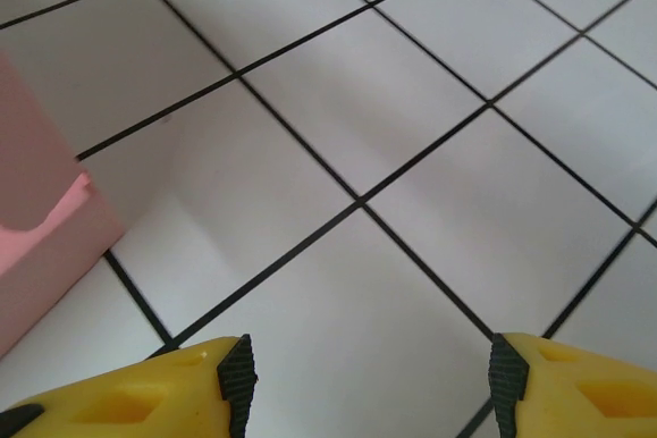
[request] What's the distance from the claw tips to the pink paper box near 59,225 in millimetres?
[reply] 124 mm
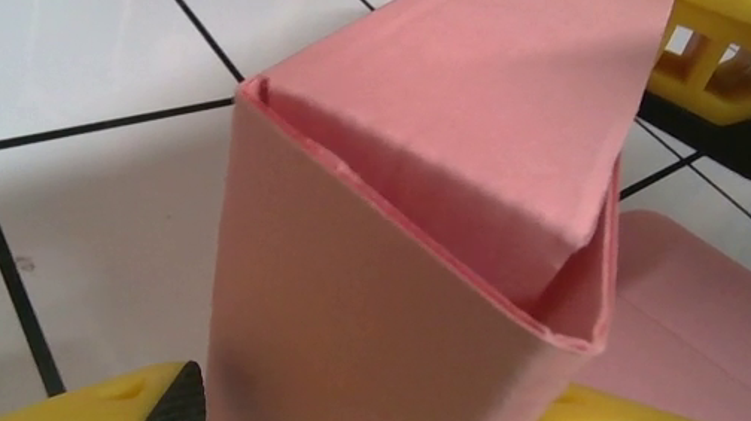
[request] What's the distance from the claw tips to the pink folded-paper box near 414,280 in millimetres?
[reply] 44 mm
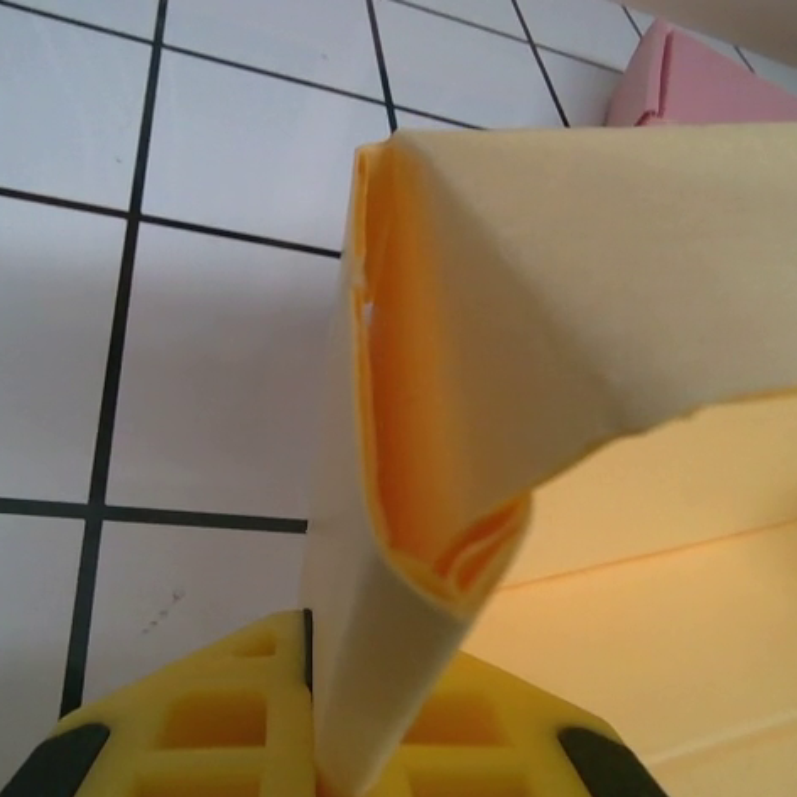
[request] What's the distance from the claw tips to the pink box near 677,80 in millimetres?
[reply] 319 mm
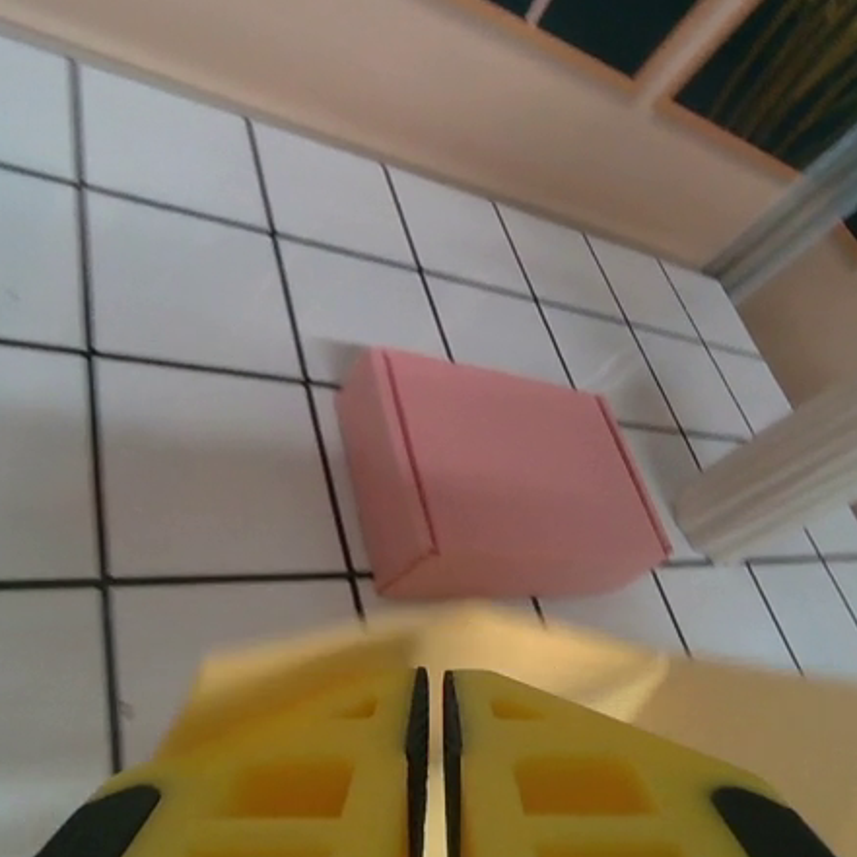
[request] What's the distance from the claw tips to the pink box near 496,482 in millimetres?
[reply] 251 mm
